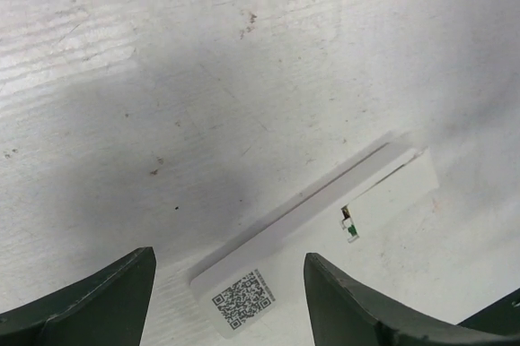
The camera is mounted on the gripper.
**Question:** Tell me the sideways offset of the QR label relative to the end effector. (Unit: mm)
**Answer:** right: 9 mm

